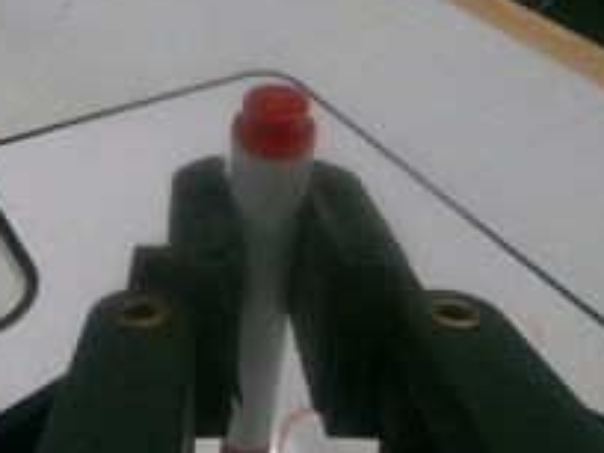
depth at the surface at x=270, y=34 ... 35.2 centimetres
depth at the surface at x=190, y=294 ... 7.7 centimetres
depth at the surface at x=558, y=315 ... 24.1 centimetres
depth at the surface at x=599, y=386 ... 22.2 centimetres
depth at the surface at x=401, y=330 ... 7.5 centimetres
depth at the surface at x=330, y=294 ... 8.0 centimetres
